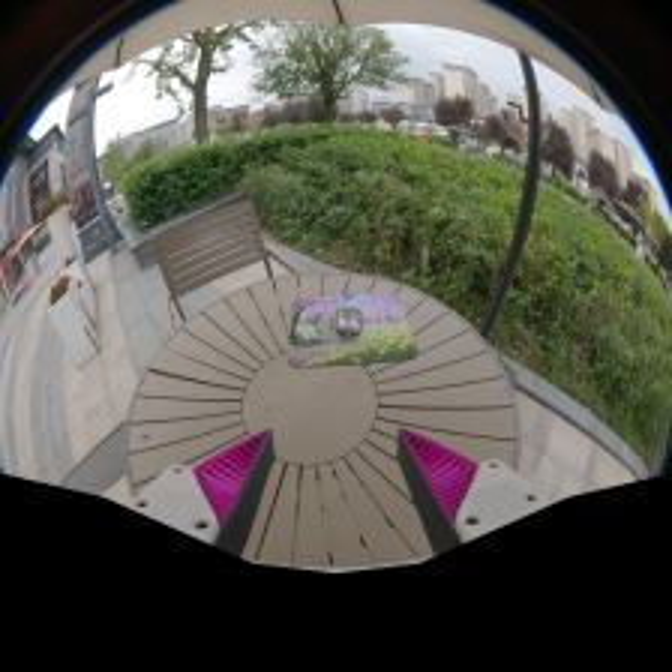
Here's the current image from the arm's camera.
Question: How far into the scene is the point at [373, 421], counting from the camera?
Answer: approximately 437 millimeters

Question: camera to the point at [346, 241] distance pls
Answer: approximately 2213 millimeters

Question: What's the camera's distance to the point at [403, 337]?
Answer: approximately 565 millimeters

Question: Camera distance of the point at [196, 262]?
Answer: approximately 1008 millimeters

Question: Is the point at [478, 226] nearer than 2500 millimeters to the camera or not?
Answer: yes

